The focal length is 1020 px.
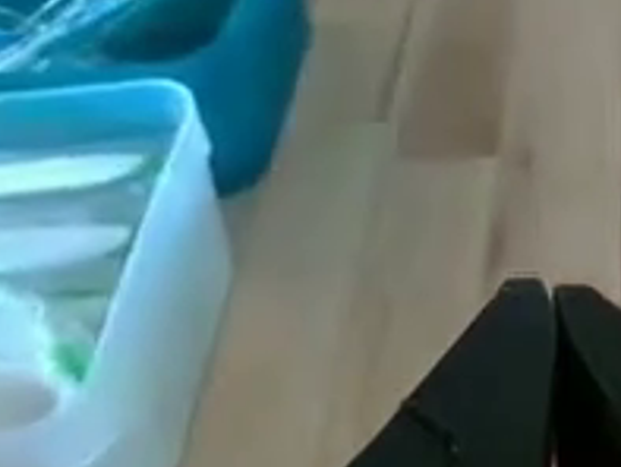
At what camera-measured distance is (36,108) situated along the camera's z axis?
1.124 ft

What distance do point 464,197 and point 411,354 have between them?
2.69 inches

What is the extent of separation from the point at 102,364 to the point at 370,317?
102 mm

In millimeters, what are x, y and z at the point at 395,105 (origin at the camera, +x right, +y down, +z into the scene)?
(34, -50, 401)

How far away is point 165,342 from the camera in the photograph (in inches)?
11.68

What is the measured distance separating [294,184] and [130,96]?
0.254ft

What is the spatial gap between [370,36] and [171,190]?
6.68 inches

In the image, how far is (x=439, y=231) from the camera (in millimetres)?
348

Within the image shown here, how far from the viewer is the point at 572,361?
85 millimetres

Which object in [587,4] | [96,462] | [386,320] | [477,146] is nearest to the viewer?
[96,462]

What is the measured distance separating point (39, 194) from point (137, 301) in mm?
67

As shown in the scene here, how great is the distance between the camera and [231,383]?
0.327 metres

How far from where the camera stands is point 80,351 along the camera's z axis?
0.980ft

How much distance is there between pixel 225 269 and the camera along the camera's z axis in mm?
350

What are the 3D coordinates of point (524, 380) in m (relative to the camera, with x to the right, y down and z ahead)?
(0.017, 0.012, 0.080)

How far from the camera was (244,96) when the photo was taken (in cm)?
36.2

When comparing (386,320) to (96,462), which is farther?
(386,320)

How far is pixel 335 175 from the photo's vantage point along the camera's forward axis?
1.251 ft

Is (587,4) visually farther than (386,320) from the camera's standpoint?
Yes

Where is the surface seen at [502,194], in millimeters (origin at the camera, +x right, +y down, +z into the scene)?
(67, -14, 352)

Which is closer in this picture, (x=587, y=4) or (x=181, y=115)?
(x=181, y=115)

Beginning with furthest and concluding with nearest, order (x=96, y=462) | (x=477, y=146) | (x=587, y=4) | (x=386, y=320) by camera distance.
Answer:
(x=587, y=4) > (x=477, y=146) > (x=386, y=320) > (x=96, y=462)

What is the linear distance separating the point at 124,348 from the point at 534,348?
0.193 meters
